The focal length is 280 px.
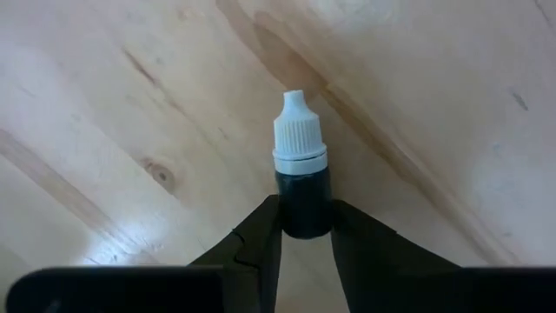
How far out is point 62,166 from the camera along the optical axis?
0.373 feet

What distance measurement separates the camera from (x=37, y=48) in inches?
3.91

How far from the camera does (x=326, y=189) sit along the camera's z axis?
0.302 feet

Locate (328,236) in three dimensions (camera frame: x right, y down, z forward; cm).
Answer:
(1.9, 3.0, 10.9)

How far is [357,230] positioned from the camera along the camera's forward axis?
77 millimetres

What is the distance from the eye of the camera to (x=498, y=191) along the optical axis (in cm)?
9.6

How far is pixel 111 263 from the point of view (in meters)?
0.127

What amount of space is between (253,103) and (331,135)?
0.094ft

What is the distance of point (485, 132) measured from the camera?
0.090 metres

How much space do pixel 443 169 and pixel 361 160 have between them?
0.091 feet

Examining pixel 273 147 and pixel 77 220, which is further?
pixel 77 220

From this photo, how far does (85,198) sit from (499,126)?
0.515 ft

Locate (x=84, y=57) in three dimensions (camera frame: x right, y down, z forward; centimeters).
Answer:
(-6.9, -3.6, 9.8)

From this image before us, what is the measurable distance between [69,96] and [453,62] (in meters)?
0.132

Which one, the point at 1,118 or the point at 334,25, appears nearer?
the point at 334,25

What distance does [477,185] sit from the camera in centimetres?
9.6
